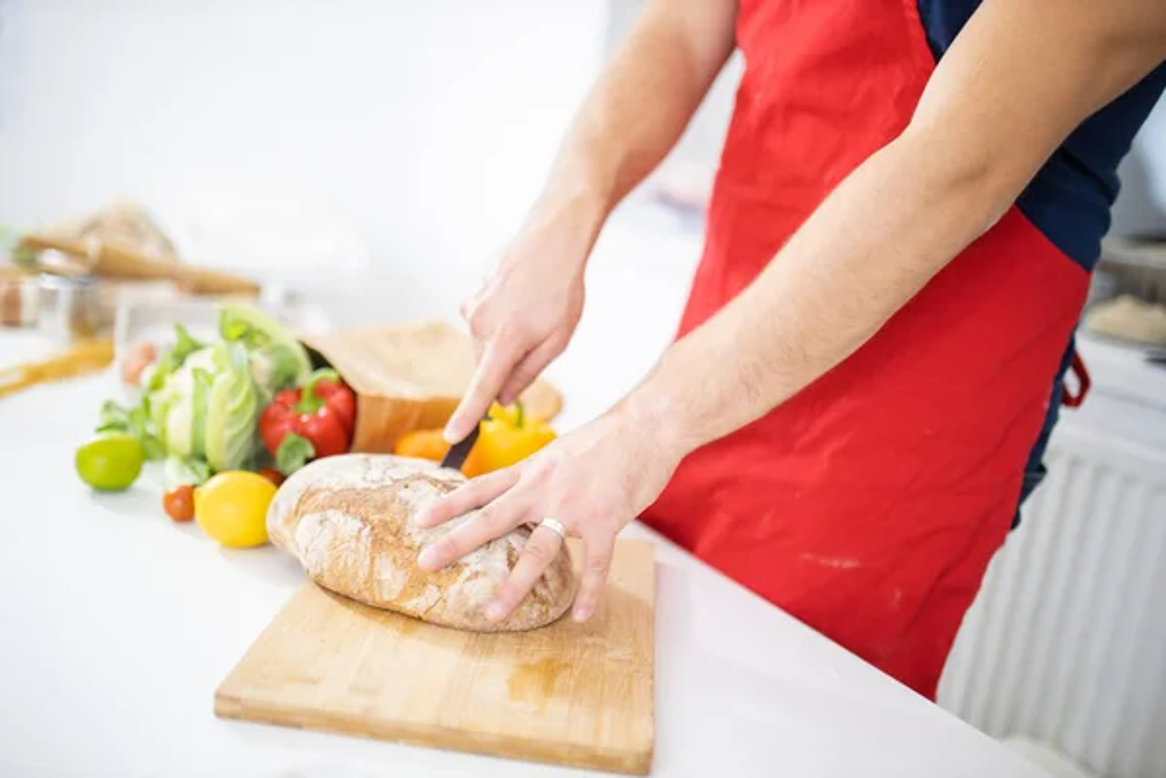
depth from camera for the yellow bell pepper
1.45 m

Now find how far the yellow bell pepper at (508, 440) is from the wooden rolling pin at (142, 265).
0.76 m

What's farther from the viewpoint: the wooden rolling pin or the loaf of bread?
the wooden rolling pin

Compare the depth of point (636, 656) and point (640, 63). Which is farther?
point (640, 63)

Would the brown paper bag be farther from the viewpoint than point (842, 72)?
yes

